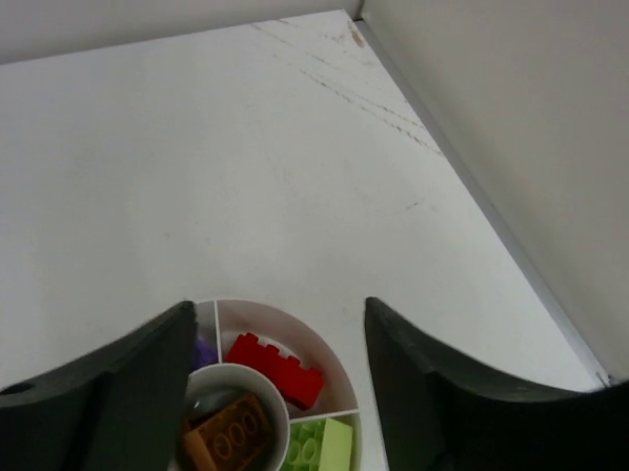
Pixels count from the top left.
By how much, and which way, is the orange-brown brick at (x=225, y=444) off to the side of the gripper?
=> Left by 31 mm.
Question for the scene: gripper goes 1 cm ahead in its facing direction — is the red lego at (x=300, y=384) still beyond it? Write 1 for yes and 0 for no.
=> 1
